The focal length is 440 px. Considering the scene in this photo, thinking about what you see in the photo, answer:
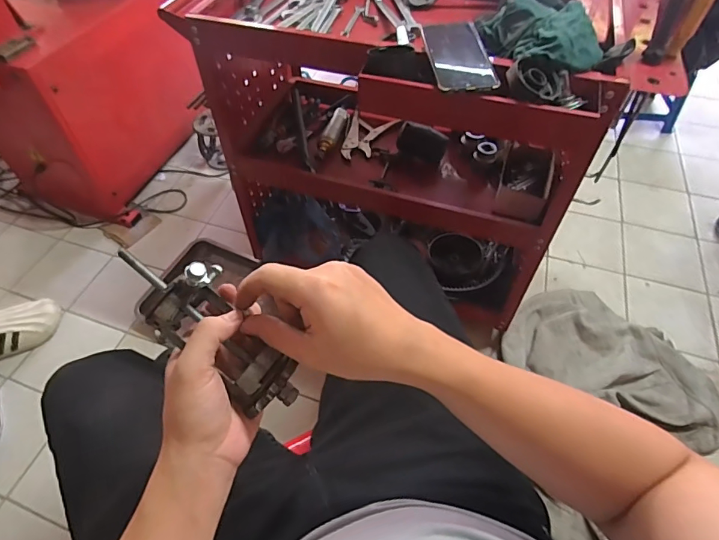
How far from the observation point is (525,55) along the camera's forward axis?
559mm

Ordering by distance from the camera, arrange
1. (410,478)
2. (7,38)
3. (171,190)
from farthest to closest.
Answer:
(171,190)
(7,38)
(410,478)

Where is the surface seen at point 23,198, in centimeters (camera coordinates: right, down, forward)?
(-108.5, -23.2, 135.8)

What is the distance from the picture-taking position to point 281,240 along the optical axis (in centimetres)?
110.3

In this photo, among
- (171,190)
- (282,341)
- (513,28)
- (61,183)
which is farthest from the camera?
(171,190)

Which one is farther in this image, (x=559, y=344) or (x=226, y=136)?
(x=559, y=344)

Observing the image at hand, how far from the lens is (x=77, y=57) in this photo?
1.15 metres

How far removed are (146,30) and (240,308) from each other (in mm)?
1305

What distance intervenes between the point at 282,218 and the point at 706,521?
3.147 feet

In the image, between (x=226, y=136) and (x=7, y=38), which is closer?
(x=226, y=136)

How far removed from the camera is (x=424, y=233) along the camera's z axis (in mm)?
1150

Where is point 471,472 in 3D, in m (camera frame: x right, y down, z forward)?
(0.104, 0.189, 0.444)

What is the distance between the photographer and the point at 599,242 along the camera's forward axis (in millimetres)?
1277

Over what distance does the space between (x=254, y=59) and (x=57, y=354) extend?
0.86m

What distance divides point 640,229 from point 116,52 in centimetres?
157.5

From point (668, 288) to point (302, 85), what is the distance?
3.483 ft

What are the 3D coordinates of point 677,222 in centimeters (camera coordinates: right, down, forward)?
(90.2, -14.2, 131.4)

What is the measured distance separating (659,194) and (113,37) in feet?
5.45

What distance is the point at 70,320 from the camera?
43.34 inches

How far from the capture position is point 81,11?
115.2 centimetres

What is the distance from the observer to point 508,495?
44.4 centimetres

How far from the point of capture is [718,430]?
0.96 m

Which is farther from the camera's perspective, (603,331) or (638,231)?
(638,231)
